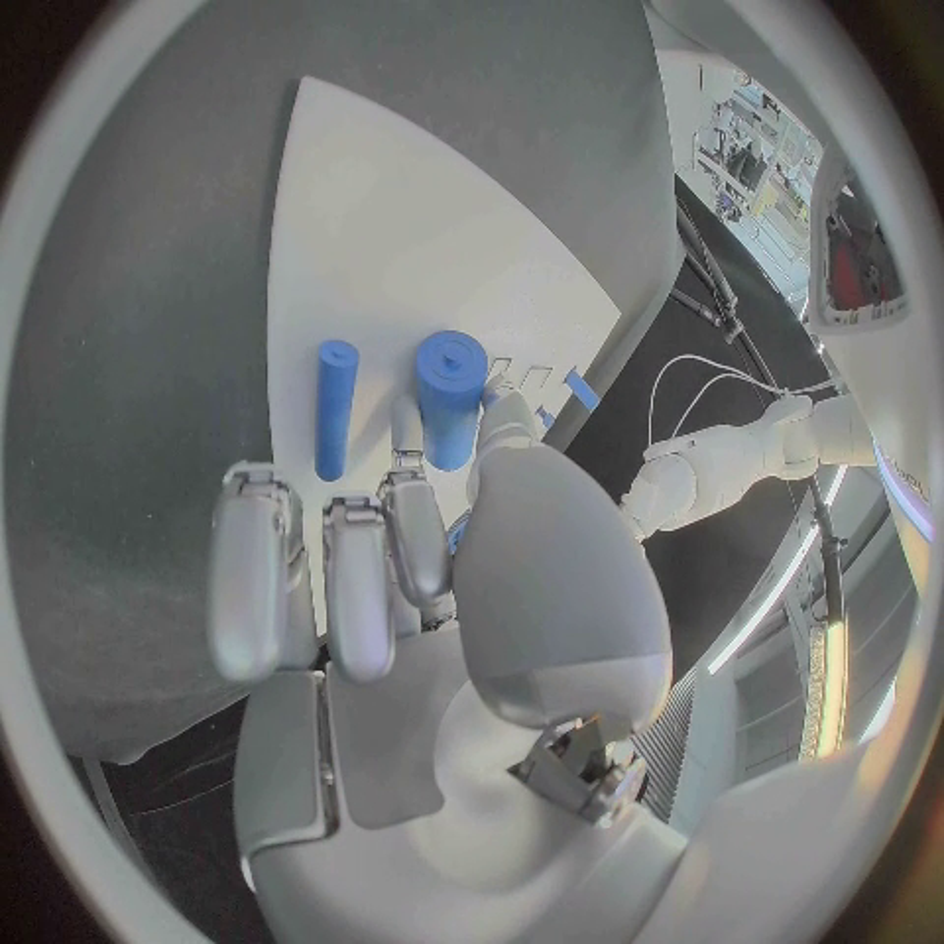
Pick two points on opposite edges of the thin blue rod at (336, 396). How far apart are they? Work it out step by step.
Actual size ≈ 4.9 cm
Endpoints: (333, 481), (339, 341)
Apparent size = √((339 − 333)² + (481 − 341)²) = 140 px
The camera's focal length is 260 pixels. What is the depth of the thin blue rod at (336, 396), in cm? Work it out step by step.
Depth = focal length × actual size ÷ apparent size = 260 × 4.9 ÷ 140 = 9.1 cm
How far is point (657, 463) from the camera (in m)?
0.324
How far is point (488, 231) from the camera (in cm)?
9.8
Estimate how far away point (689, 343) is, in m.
0.519
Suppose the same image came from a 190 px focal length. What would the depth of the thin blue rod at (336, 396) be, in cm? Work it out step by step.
Depth = focal length × actual size ÷ apparent size = 190 × 4.9 ÷ 140 = 6.7 cm
